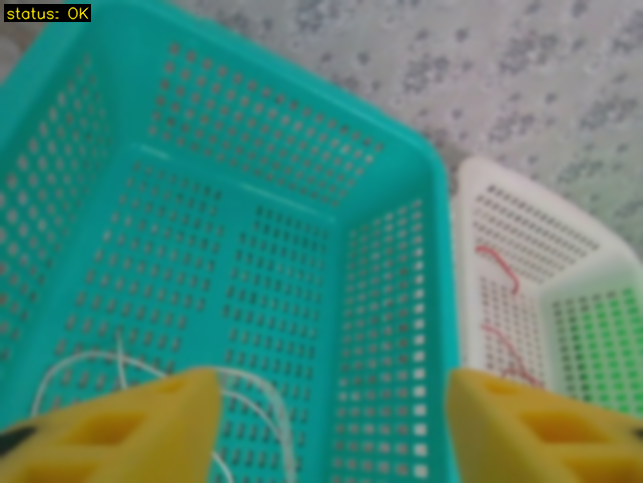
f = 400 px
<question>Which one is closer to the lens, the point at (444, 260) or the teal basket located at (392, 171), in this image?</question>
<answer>the point at (444, 260)</answer>
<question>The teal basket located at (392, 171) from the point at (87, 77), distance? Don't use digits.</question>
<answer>twenty-two centimetres</answer>
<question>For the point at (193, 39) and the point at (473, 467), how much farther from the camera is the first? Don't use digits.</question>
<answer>seventeen centimetres</answer>
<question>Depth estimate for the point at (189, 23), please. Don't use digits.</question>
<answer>twenty-four centimetres</answer>
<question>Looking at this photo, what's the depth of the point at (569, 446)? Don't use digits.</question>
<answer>six centimetres</answer>
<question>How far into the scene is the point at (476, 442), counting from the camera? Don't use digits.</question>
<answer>eight centimetres</answer>
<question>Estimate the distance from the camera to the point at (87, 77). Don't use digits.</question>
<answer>twenty-two centimetres</answer>
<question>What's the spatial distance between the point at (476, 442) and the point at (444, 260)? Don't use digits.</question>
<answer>twenty centimetres</answer>
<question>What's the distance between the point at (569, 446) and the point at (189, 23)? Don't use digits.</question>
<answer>twenty-seven centimetres</answer>
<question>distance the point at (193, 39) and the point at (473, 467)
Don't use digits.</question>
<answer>twenty-seven centimetres</answer>
